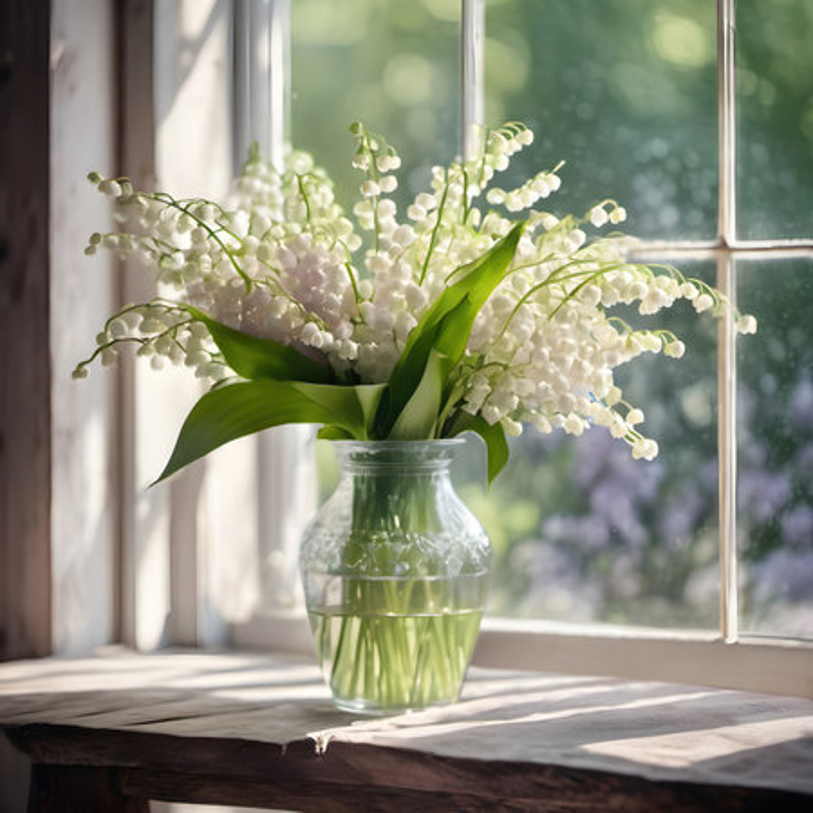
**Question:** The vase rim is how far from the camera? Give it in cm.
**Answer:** 101.5

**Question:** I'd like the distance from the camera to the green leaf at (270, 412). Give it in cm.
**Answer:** 102.1

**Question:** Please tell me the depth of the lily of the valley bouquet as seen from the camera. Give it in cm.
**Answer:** 102.6

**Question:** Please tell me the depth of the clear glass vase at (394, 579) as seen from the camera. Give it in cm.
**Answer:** 100.8

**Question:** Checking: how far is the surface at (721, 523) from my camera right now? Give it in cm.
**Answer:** 113.1

